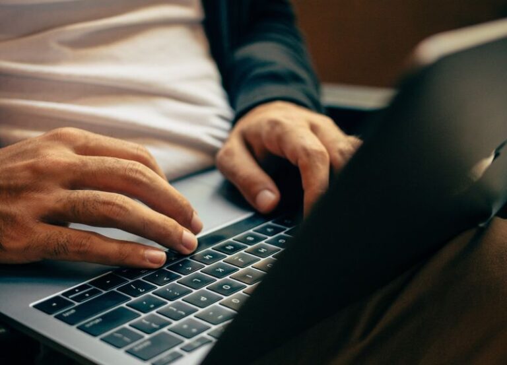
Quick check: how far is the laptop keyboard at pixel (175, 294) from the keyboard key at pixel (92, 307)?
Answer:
approx. 5.0 centimetres
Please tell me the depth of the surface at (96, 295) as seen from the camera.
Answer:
approx. 51.8 centimetres
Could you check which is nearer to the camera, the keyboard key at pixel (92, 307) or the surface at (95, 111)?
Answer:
the keyboard key at pixel (92, 307)
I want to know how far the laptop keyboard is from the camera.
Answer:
approx. 51.8 centimetres
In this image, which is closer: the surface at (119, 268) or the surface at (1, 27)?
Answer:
the surface at (119, 268)
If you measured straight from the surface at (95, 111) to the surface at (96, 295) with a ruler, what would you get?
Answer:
approx. 19.4 centimetres
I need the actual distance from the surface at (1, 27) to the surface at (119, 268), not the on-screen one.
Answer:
approx. 22.9 centimetres
